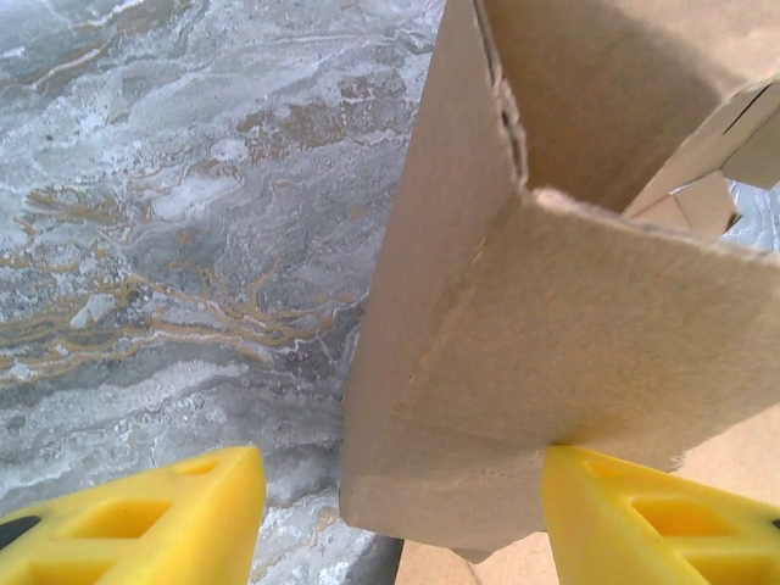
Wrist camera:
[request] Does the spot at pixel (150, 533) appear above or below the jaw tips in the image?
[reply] below
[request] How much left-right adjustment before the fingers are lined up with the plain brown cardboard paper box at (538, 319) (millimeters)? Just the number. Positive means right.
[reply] 18
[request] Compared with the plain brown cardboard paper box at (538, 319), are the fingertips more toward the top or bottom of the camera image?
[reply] bottom
